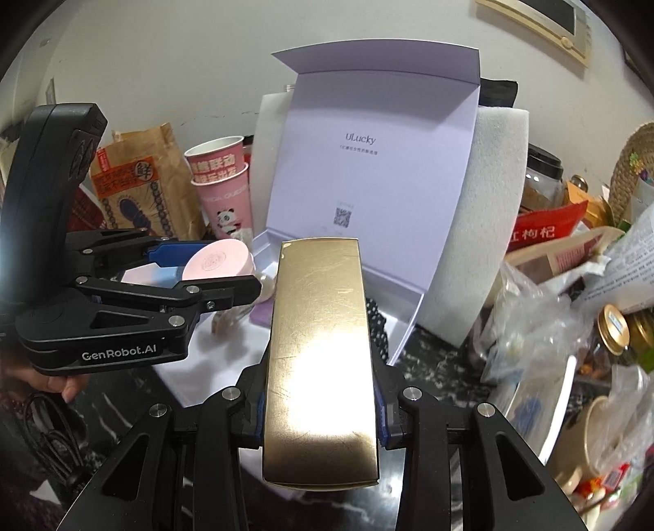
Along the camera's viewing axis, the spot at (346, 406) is 0.08 m out.
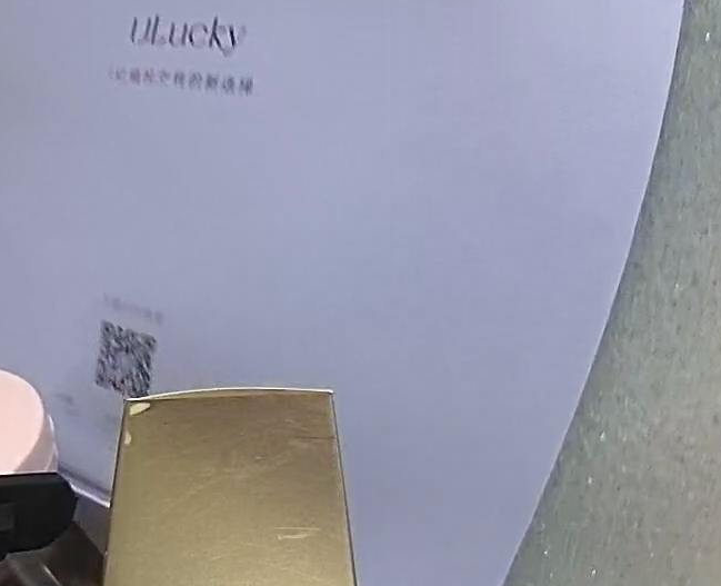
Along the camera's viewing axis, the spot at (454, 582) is 0.15 m out.
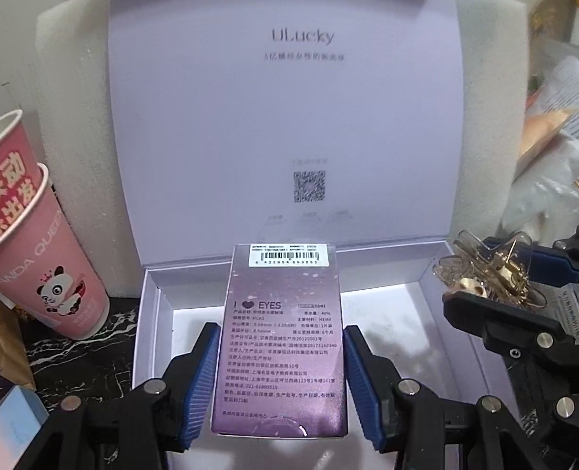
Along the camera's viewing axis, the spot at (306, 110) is 0.16 m out.
